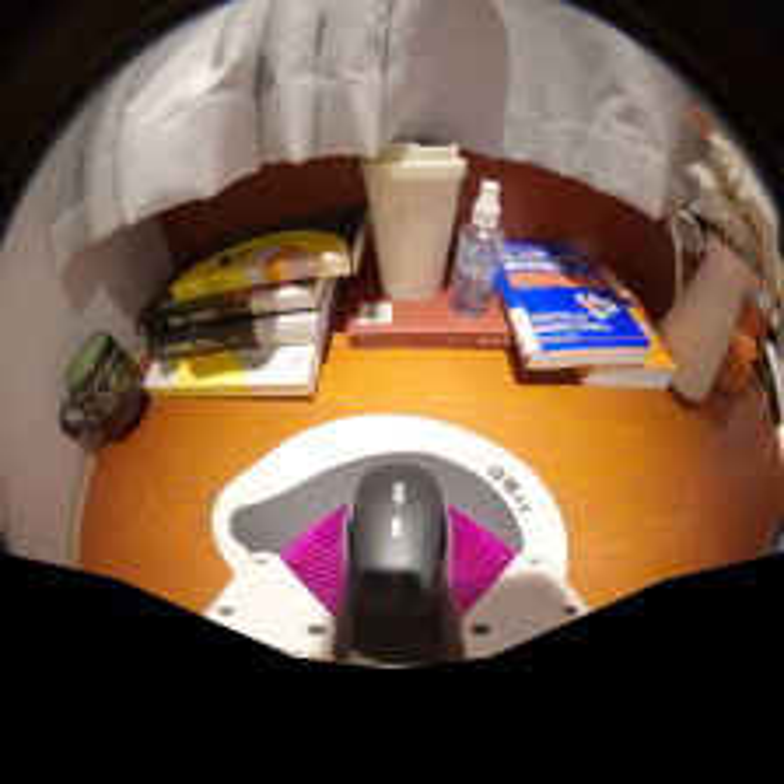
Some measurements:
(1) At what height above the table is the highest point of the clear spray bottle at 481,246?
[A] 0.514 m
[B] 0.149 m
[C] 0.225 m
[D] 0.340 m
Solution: B
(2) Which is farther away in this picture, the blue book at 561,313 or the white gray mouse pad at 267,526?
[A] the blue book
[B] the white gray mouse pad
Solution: A
